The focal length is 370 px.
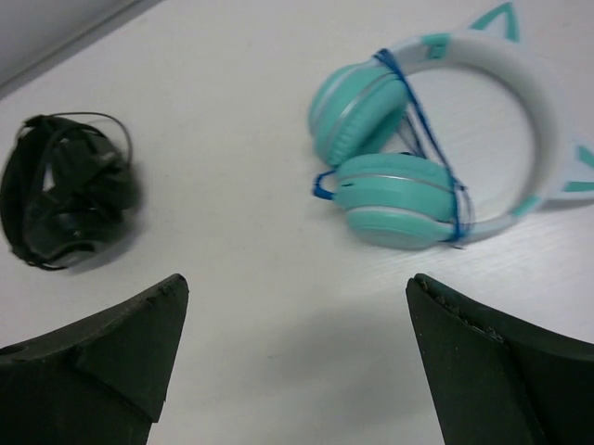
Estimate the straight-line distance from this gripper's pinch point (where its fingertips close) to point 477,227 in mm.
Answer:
168

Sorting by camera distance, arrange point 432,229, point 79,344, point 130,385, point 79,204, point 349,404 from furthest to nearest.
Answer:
point 79,204 → point 349,404 → point 432,229 → point 130,385 → point 79,344

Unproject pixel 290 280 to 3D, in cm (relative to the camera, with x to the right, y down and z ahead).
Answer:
(-1.0, 5.0, 32.9)

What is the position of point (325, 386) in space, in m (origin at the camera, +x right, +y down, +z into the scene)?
(0.020, 0.135, 0.304)

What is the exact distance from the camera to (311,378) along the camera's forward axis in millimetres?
308

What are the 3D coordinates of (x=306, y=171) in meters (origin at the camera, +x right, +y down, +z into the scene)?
(0.005, -0.050, 0.342)

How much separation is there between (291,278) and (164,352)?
0.210 meters

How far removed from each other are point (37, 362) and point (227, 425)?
0.993ft

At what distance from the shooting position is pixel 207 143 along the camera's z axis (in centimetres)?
38.1

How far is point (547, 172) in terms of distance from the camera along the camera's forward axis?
0.258 m

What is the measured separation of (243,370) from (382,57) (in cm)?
28.7

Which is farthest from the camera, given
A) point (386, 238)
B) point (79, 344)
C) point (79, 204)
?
point (79, 204)

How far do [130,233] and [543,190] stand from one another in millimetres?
381

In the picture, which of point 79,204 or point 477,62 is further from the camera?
point 79,204

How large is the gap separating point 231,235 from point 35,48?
1.435ft

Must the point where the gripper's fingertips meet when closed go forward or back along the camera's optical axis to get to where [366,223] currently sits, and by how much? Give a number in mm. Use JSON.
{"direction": "forward", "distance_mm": 103}

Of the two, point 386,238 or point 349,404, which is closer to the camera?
point 386,238

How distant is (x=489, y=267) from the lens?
0.924 ft

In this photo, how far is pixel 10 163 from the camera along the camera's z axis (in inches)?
15.72

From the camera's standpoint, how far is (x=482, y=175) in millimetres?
293

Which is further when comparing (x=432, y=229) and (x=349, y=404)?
(x=349, y=404)

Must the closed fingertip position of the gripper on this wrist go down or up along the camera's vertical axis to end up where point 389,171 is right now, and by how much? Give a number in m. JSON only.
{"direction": "up", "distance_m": 0.059}

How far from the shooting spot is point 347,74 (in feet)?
0.877

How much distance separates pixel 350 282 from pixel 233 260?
0.114m

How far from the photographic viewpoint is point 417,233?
24.8cm

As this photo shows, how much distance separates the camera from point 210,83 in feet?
1.290

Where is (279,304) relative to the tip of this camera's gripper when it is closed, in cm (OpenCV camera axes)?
(-1.8, 4.8, 17.9)
